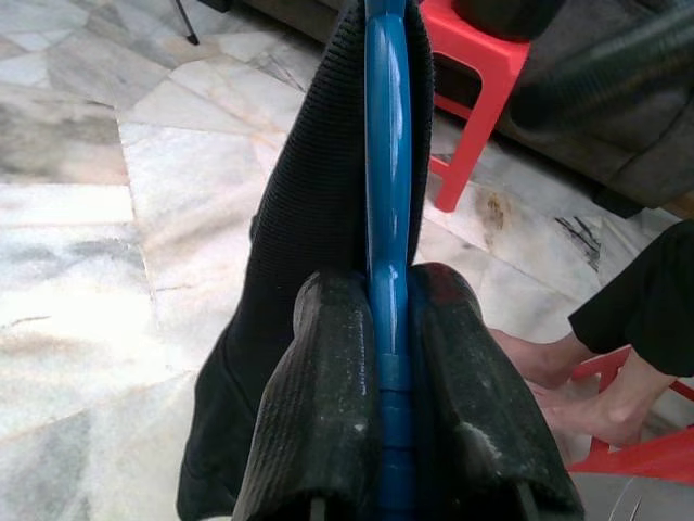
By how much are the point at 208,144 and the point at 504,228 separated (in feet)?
2.855

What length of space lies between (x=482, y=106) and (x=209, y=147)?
2.269 feet

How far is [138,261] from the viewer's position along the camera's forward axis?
888 millimetres

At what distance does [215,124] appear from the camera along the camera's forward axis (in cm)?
118.3

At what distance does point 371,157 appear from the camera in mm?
88

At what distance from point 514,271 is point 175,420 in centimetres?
91.7

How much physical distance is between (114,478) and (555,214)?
1360 mm

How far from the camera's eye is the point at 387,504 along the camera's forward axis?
0.217 feet

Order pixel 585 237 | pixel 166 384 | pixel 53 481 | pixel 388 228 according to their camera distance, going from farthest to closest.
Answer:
pixel 585 237 > pixel 166 384 > pixel 53 481 > pixel 388 228

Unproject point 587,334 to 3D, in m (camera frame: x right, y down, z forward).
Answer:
(0.445, 0.141, 0.833)

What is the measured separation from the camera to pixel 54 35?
1.234 m

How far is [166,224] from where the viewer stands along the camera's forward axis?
0.957 meters

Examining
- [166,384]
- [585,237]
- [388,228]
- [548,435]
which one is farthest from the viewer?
[585,237]

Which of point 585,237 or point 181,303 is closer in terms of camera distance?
point 181,303

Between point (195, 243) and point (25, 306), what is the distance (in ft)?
1.061

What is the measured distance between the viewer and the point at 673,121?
122.5 cm

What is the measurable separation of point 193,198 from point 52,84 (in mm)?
515

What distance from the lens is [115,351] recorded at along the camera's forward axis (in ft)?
2.550

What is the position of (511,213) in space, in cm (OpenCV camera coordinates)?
(48.8, -14.8, 135.7)

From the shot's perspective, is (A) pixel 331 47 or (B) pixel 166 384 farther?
(B) pixel 166 384

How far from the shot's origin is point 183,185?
40.67 inches

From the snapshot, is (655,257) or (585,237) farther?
(585,237)

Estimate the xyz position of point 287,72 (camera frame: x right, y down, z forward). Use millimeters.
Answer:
(-216, -614, 1416)
